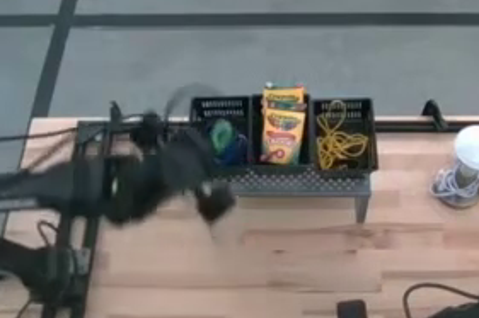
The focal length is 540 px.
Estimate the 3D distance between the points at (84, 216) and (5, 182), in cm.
10.1
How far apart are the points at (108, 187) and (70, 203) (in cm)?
4.9
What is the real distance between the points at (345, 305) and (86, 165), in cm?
43.1
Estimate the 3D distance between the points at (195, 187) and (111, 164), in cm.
13.7
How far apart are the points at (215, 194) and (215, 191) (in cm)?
0.5
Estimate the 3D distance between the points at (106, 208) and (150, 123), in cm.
16.9
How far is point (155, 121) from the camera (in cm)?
78.8
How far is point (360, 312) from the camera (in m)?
0.866
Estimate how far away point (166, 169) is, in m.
0.667
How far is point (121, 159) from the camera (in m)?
0.706
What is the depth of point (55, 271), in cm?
90.2
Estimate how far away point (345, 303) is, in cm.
84.8
